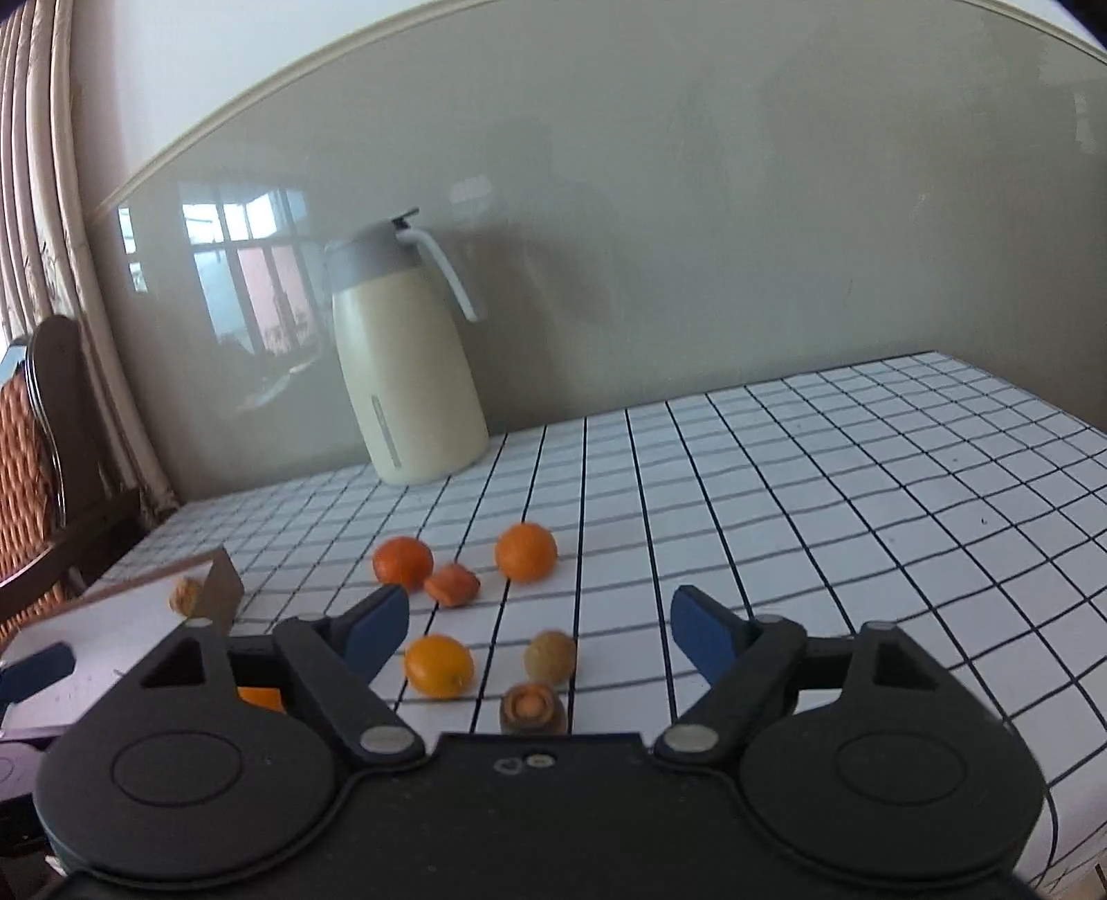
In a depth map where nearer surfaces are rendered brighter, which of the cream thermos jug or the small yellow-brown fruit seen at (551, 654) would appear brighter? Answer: The small yellow-brown fruit
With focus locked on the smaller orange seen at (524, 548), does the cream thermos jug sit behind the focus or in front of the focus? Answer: Behind the focus
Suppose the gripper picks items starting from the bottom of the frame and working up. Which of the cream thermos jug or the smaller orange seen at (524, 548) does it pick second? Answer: The cream thermos jug
